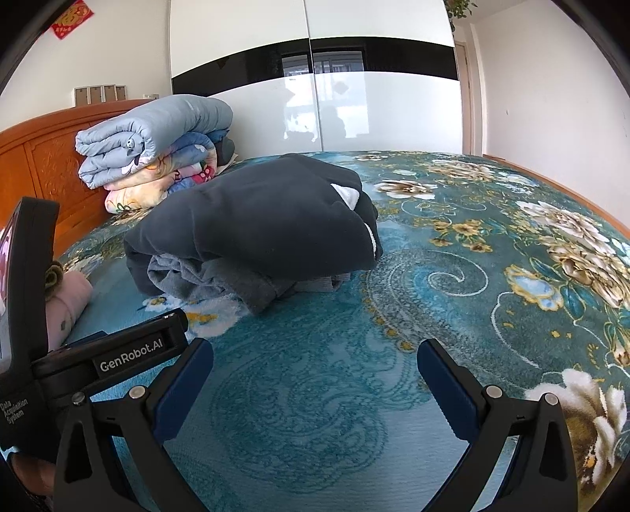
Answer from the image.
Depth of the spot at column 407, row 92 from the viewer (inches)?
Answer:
About 47.4 inches
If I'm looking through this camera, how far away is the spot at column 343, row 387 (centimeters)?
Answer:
About 14.8 centimeters
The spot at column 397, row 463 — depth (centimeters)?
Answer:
About 9.6 centimeters
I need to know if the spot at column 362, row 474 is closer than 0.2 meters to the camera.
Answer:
Yes
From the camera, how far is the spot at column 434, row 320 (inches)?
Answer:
About 7.3 inches
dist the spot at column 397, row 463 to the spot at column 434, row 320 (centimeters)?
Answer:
About 12.3 centimeters
